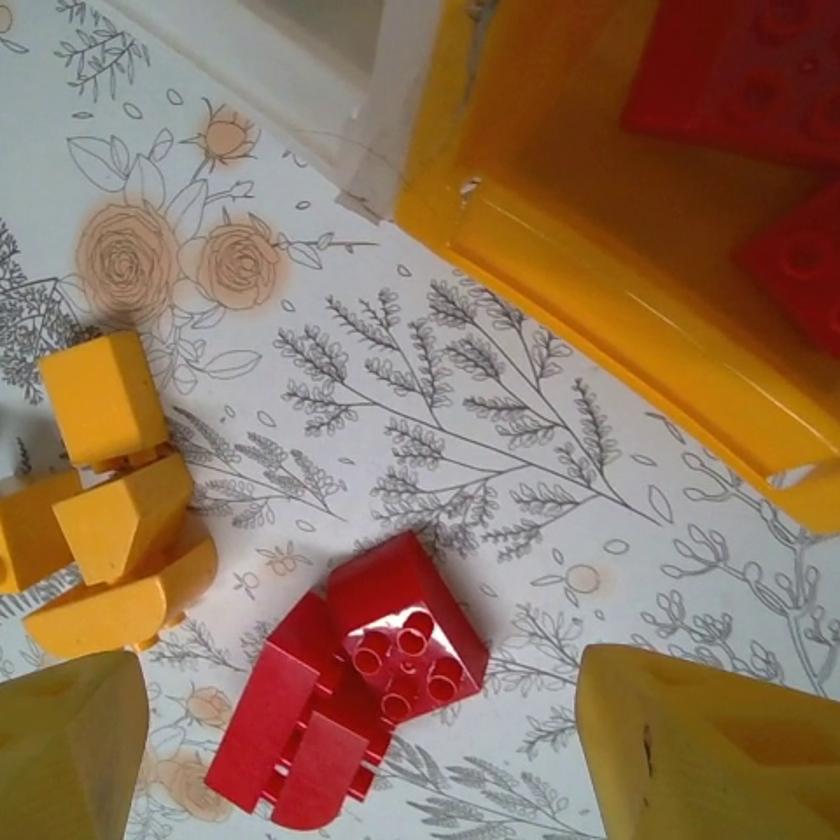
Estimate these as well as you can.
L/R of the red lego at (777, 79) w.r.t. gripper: Right
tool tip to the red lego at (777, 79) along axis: 3 inches
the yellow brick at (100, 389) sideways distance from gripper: 3 inches to the left
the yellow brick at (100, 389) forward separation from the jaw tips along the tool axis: 5 inches
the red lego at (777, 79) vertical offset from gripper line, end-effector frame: 3 inches up
